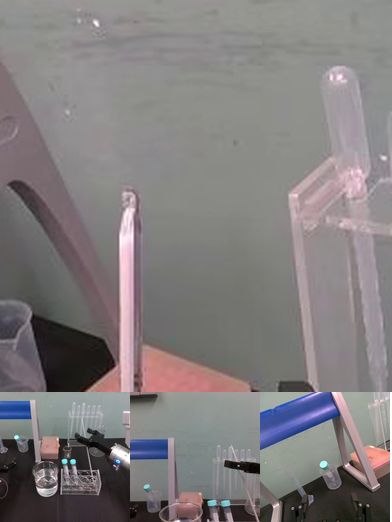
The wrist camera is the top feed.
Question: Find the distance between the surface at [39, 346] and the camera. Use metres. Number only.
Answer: 0.57

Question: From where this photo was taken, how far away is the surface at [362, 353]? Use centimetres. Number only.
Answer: 41

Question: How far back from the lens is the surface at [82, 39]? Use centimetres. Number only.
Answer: 81

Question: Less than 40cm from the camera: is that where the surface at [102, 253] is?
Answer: no

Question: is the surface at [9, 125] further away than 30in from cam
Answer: no

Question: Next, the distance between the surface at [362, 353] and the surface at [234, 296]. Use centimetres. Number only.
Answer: 43

